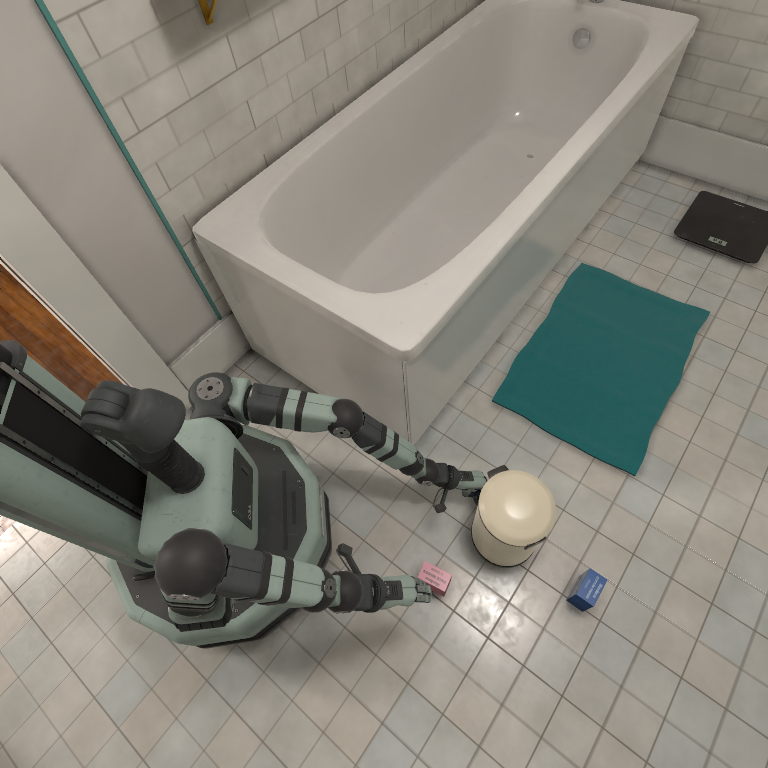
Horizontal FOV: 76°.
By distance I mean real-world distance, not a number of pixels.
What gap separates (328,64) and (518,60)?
3.174 feet

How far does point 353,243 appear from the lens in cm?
173.5

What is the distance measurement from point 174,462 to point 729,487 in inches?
56.43

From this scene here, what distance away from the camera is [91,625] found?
1.30 m

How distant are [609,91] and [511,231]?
114.4 cm

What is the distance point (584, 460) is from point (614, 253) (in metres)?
0.88

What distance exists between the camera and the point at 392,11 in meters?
1.50

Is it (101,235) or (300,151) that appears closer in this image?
(101,235)

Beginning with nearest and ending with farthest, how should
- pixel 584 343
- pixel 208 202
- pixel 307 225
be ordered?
pixel 208 202
pixel 307 225
pixel 584 343

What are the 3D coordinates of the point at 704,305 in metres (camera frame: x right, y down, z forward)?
(1.112, -0.272, 1.693)

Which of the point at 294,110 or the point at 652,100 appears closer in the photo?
the point at 294,110

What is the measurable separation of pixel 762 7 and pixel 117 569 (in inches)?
97.67

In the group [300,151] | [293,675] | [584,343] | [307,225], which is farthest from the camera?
[584,343]

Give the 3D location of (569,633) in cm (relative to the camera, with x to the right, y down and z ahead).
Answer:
(45.9, 61.8, 120.8)

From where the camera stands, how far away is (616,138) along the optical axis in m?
1.56

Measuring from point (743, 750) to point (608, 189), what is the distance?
68.11 inches

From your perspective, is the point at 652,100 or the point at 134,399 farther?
the point at 652,100

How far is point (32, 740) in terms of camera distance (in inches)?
46.39

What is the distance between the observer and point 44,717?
47.30 inches

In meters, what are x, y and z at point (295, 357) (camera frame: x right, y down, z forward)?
(-0.273, -0.082, 1.504)

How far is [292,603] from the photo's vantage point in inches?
28.65

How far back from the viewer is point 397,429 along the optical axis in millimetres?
1393

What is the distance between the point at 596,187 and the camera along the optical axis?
5.498 feet
